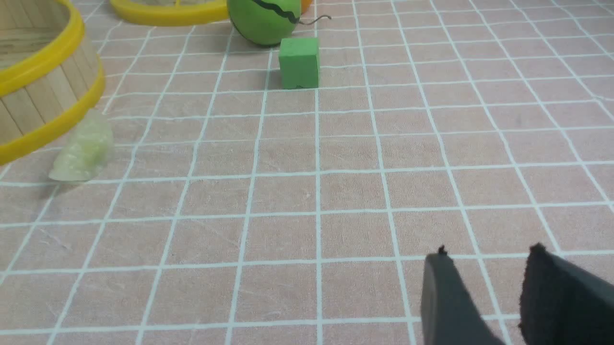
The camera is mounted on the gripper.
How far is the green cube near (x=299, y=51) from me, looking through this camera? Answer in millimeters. approximately 402 millimeters
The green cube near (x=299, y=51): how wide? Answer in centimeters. approximately 3.7 centimeters
